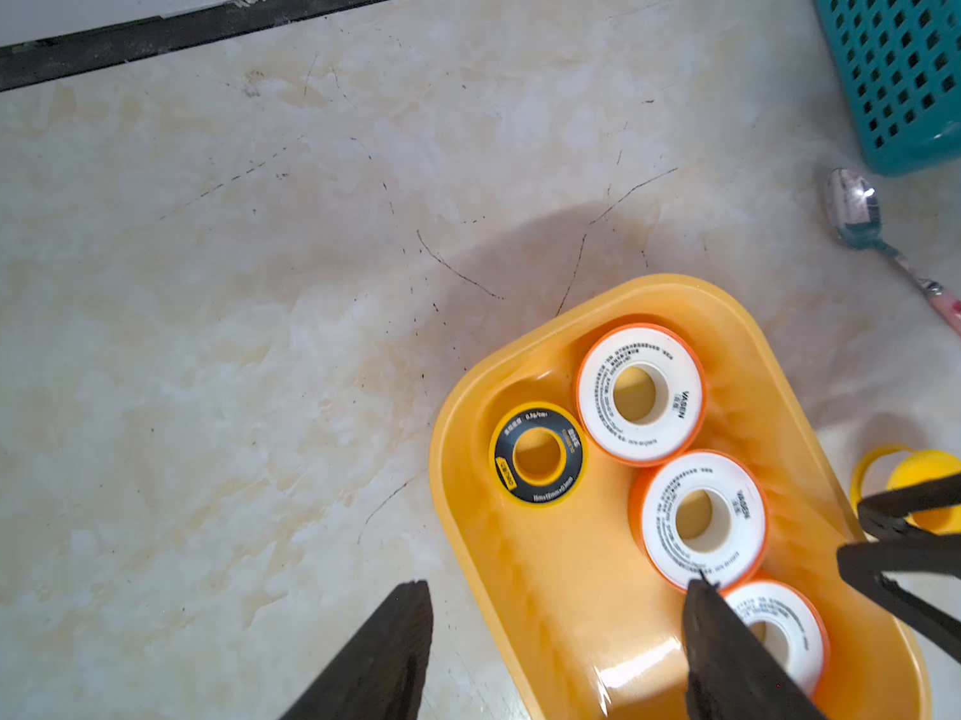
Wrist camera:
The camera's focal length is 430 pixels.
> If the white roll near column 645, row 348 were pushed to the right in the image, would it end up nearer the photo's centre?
No
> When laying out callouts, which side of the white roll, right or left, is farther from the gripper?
Right
